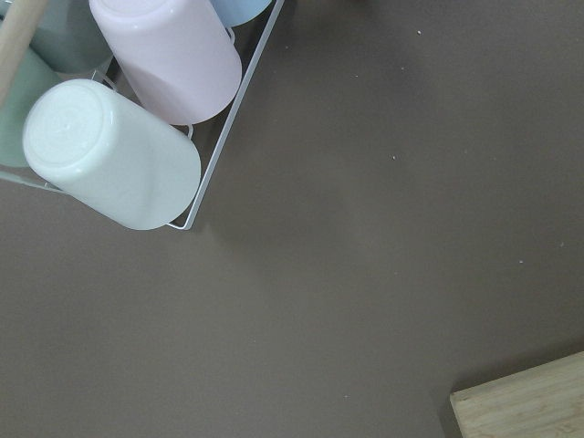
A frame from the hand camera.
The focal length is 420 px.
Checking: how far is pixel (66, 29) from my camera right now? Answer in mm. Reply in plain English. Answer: 267 mm.
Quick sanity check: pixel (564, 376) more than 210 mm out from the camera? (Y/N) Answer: Y.
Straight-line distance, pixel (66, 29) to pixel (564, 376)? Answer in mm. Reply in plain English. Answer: 431 mm
